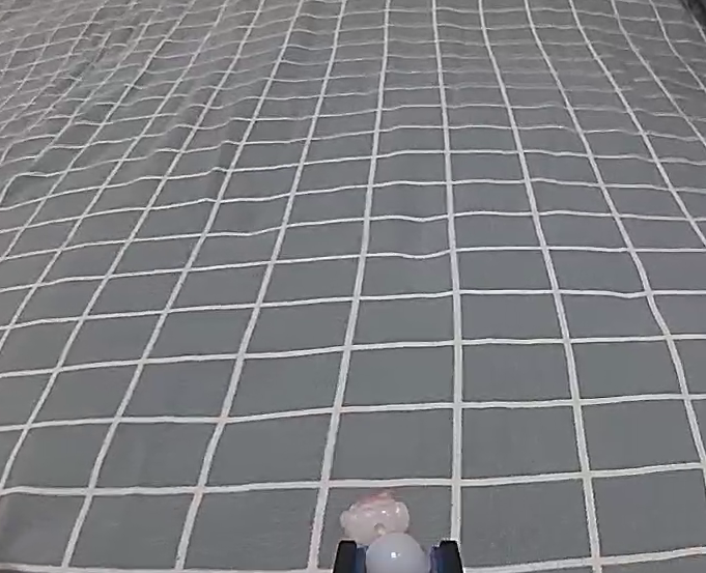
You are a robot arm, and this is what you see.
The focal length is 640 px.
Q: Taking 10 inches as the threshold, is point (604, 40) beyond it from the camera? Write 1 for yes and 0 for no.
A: 1
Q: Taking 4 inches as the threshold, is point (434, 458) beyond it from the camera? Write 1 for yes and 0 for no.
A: 1
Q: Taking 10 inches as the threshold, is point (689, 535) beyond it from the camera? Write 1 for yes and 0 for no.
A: 0
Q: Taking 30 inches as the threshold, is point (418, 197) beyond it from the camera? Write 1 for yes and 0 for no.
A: 0
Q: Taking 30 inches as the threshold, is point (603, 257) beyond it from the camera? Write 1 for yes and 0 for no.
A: 0
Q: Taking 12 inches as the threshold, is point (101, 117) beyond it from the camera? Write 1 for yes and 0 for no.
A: 1
